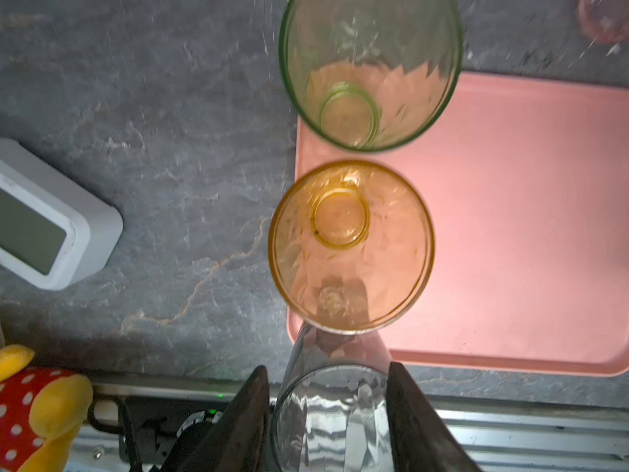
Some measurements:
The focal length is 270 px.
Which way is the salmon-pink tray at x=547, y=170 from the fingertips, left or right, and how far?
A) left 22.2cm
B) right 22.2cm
B)
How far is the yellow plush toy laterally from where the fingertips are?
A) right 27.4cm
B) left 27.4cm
B)
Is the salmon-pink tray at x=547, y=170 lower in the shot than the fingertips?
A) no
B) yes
A)
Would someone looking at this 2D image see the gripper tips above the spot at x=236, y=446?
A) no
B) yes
B)
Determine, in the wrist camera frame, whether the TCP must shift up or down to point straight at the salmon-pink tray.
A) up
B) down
A)
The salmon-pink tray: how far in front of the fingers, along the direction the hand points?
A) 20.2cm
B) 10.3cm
A)
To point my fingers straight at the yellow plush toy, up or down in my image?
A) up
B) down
B)
